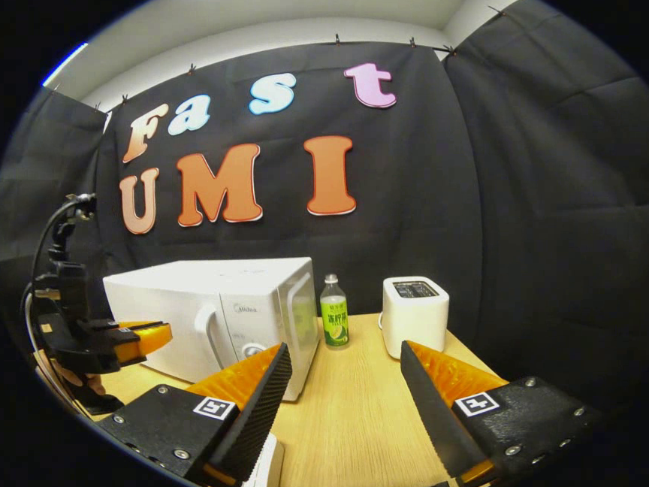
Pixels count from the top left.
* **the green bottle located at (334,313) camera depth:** 53.3 centimeters
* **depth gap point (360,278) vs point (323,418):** 49.1 centimeters
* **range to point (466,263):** 71.6 centimeters
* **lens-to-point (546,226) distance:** 47.9 centimeters
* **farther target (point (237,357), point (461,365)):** point (237,357)
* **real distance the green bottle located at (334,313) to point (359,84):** 89.9 centimeters
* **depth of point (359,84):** 72.0 centimeters
